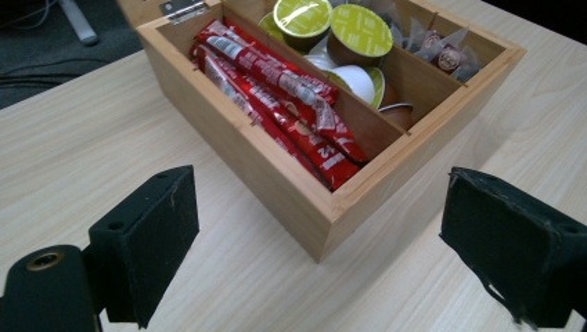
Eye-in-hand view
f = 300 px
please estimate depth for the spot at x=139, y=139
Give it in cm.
The camera is 27.6 cm from the spot at x=139, y=139.
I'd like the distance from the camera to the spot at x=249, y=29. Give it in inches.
Around 10.3 in.
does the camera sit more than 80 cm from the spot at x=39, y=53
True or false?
true
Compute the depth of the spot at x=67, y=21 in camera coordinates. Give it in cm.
That's 144.7 cm.
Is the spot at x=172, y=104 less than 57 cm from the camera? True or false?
true
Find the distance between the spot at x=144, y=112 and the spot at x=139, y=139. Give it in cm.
I'd say 3.3 cm.
